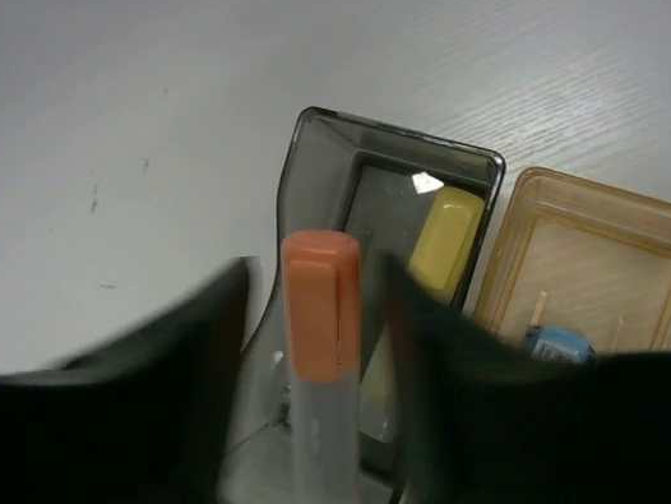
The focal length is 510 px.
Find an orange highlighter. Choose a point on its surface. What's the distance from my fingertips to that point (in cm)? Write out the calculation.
Where the fingertips would meet: at (316, 266), depth ≈ 14.9 cm
Orange highlighter: at (319, 258), depth ≈ 13.4 cm
Forward = object depth − fingertip depth = 13.4 − 14.9 = -1.5 cm
Right of the fingertips ≈ 0.1 cm
Down from the fingertips ≈ -0.4 cm
Straight-line distance = √(forward² + right² + down²) = √((-1.5)² + 0.1² + (-0.4)²) = 1.6 cm
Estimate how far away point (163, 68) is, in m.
0.30
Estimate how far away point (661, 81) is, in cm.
21.9
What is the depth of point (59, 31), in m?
0.34
